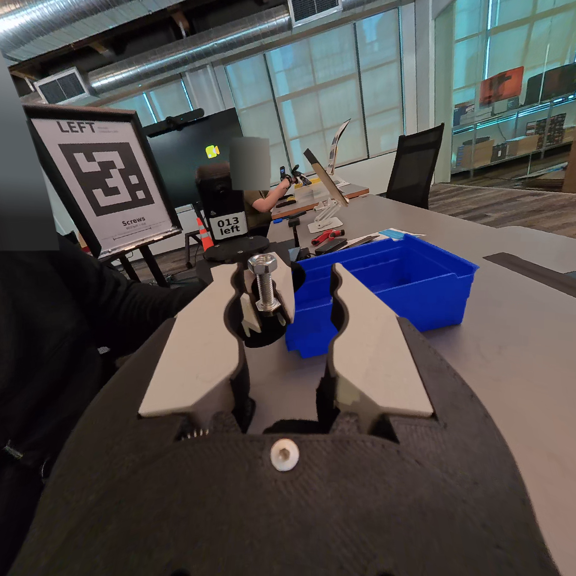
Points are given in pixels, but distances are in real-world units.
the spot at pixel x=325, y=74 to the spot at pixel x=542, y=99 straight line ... 346 cm.
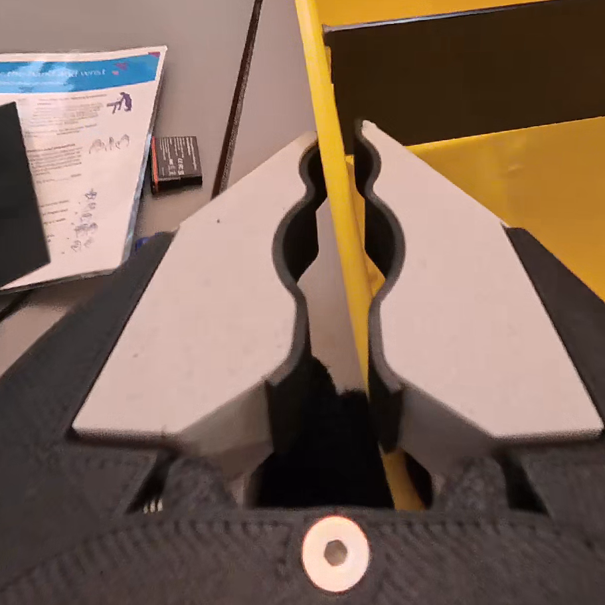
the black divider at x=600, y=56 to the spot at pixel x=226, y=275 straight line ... 17 cm.
